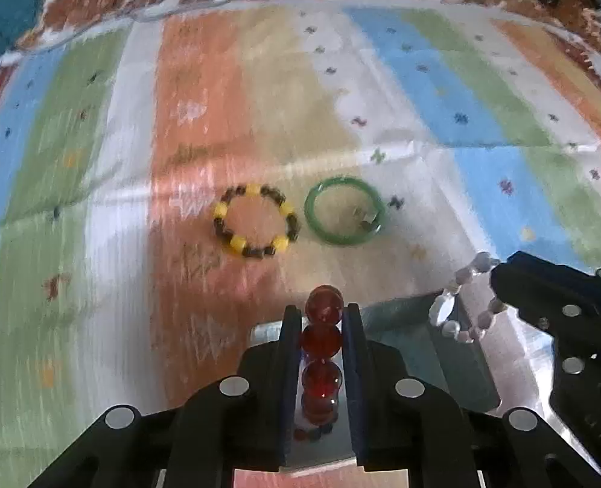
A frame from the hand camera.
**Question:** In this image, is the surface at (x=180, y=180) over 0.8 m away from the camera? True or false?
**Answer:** false

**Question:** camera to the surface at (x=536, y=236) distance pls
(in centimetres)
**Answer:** 33.3 cm

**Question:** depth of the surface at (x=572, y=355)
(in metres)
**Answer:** 0.093 m

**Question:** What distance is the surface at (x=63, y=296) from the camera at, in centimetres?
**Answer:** 27.3 cm

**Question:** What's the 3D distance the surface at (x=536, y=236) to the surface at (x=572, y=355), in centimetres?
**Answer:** 29.2 cm

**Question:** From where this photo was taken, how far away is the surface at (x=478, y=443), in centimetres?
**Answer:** 6.2 cm

